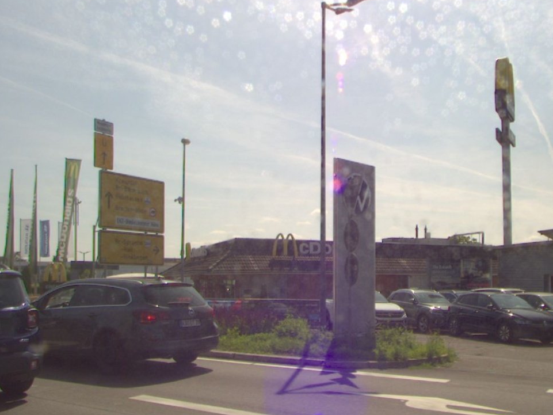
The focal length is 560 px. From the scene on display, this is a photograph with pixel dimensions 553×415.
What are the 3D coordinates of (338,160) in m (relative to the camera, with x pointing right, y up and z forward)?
(1.35, 0.96, 12.28)

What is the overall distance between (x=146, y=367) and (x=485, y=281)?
2165 cm

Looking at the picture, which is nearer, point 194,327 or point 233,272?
point 194,327

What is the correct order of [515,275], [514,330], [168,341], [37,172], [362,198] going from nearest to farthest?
[168,341] → [362,198] → [514,330] → [515,275] → [37,172]

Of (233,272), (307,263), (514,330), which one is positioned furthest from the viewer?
(307,263)

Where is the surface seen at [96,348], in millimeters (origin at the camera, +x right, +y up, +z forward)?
(-2856, -2162, 9092)

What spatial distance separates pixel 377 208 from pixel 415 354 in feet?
12.7

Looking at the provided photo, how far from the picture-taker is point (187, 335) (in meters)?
8.45

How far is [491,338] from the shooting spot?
59.0ft

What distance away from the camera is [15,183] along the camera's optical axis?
4049cm

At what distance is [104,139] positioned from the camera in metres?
15.9

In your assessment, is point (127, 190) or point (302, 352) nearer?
point (302, 352)

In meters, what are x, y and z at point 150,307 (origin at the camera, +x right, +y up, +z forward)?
(-1.91, -1.46, 8.68)

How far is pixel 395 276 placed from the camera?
3399 centimetres

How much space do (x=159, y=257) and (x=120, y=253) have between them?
135 cm

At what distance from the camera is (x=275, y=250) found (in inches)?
1200

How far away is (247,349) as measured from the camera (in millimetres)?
10775

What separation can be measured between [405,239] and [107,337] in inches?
1387

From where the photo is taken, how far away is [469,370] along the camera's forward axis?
9.60m

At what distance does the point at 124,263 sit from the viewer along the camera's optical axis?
1598 cm

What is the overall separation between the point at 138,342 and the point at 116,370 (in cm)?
122

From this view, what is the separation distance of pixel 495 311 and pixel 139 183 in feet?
36.7

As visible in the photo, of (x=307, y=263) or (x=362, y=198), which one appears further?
(x=307, y=263)
